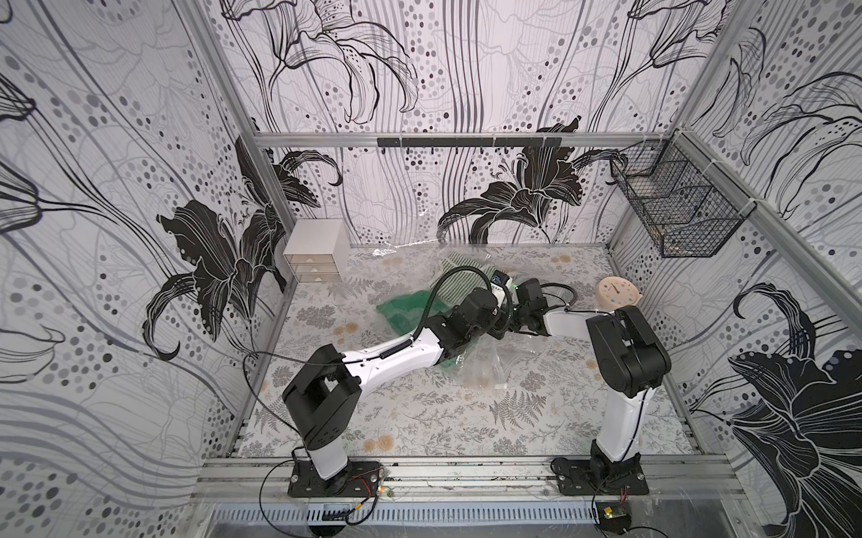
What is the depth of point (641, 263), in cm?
110.7
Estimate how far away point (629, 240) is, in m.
1.187
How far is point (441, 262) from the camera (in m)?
1.150
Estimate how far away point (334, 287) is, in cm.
111.3
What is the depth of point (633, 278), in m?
1.157
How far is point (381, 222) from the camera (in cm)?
118.9
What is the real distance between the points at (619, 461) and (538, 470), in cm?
20.3
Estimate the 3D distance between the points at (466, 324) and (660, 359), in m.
0.325
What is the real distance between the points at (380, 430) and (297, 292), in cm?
54.2
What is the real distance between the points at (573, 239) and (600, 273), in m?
0.175
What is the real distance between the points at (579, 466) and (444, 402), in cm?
34.7
